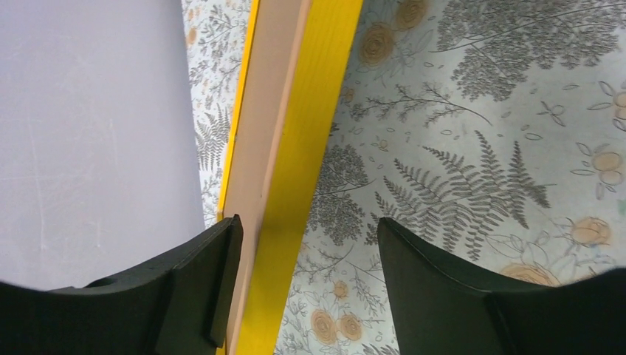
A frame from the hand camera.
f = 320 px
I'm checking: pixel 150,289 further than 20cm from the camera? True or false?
false
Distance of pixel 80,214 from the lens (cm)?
approx. 46.8cm
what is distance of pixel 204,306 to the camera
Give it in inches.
approx. 3.8in
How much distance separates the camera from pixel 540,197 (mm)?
approx. 213mm
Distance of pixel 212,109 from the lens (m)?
approx. 0.514m
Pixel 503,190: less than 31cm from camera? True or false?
true
